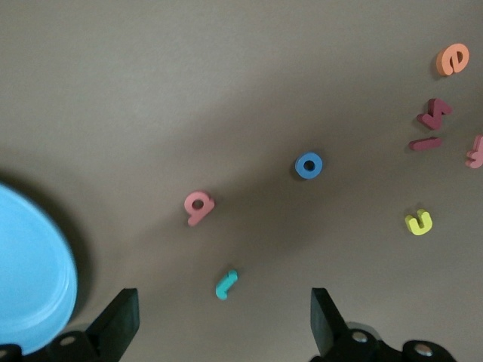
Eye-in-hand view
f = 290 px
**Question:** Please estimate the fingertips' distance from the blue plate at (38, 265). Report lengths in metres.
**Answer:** approximately 0.222 m

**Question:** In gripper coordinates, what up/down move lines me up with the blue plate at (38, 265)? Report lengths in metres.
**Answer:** down 0.027 m

